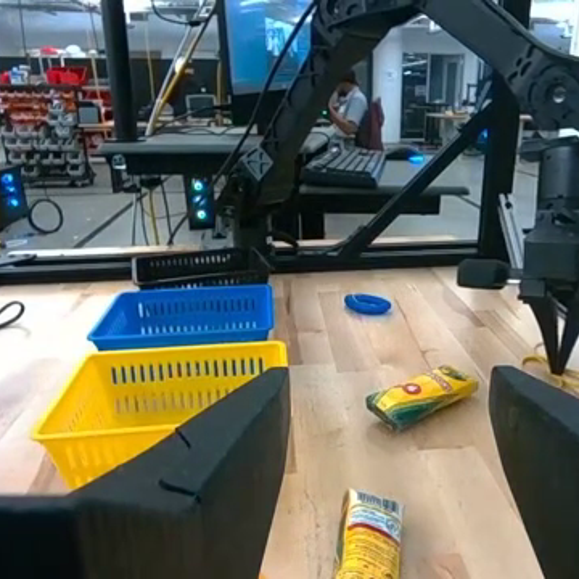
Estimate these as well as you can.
How big is the gap between the gripper tips and the yellow packet at pixel x=372, y=513?
Options: 38.1 cm | 70.9 cm | 20.4 cm
20.4 cm
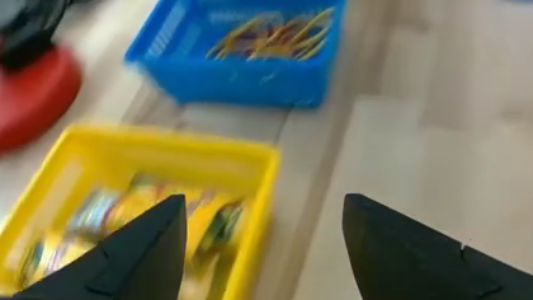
How big is the gap between the gripper tips and the yellow basket at pixel x=97, y=156?
Options: 20.4 cm | 9.5 cm
20.4 cm
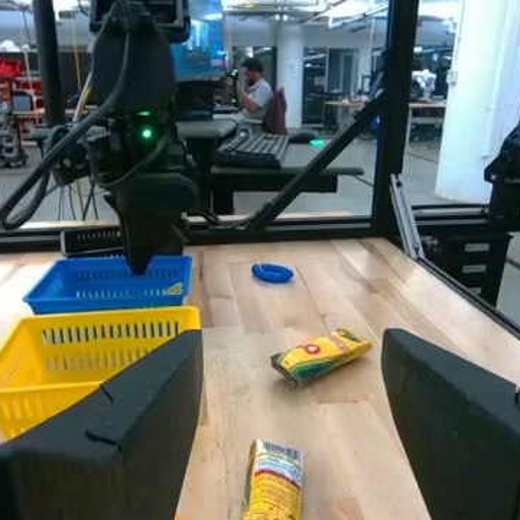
How big is the gap between the gripper tips and the yellow packet at pixel x=273, y=475?
Options: 27.9 cm | 57.3 cm | 40.0 cm | 19.5 cm
19.5 cm
